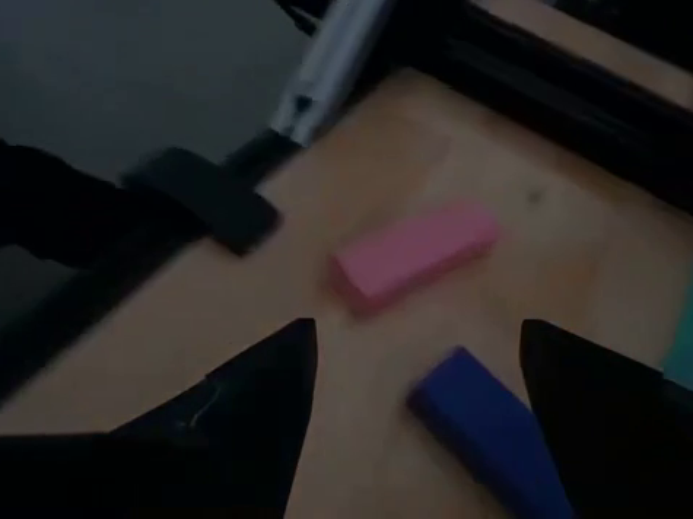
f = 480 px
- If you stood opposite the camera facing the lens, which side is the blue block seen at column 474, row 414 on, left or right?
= left
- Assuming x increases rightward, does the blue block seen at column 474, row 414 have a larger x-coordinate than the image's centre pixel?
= yes
